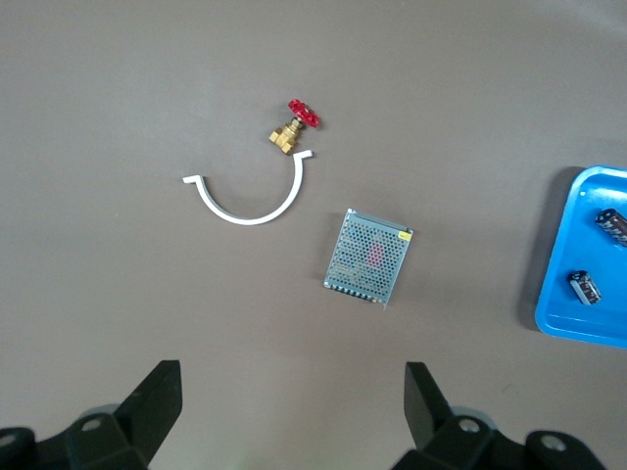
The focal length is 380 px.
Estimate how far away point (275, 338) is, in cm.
63.5
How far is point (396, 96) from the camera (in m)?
0.562
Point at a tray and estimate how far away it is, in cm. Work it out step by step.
Location: (584, 247)
Edge pixels: (580, 173), (580, 340)
Apparent size = 340 - 173 = 167 px
Actual size ≈ 25.7 cm
Distance = focal length × actual size / apparent size = 380 × 25.7 / 167 = 58.5 cm
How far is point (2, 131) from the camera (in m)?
0.593
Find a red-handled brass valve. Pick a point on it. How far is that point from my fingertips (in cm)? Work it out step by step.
Where the fingertips would meet: at (292, 382), depth ≈ 16.4 cm
Red-handled brass valve: at (284, 137), depth ≈ 55.5 cm
Ahead = object depth - fingertip depth = 55.5 - 16.4 = 39.1 cm
Right of the fingertips ≈ -3.7 cm
Down from the fingertips ≈ -21.1 cm
Distance = √(ahead² + right² + down²) = √(39.1² + (-3.7)² + (-21.1)²) = 44.6 cm
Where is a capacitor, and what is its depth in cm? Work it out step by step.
Location: (580, 279)
Edge pixels: (575, 271), (594, 303)
Apparent size = √((594 - 575)² + (303 - 271)²) = 37 px
Actual size ≈ 5.5 cm
Distance = focal length × actual size / apparent size = 380 × 5.5 / 37 = 56.5 cm
